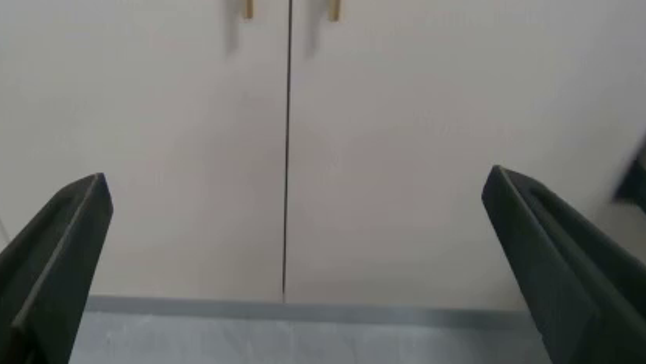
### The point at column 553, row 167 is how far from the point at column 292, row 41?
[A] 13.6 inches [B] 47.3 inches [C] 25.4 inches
A

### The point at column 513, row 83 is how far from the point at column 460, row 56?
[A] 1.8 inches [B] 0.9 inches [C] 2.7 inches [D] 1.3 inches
C

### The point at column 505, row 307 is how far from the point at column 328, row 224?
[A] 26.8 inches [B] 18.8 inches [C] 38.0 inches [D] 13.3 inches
D

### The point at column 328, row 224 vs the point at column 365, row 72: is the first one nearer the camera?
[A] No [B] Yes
A

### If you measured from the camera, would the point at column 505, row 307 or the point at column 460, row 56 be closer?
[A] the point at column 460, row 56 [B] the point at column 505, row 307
A

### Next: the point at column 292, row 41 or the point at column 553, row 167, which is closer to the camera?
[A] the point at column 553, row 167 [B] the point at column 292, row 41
B

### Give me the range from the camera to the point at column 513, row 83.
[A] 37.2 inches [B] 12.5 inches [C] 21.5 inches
C

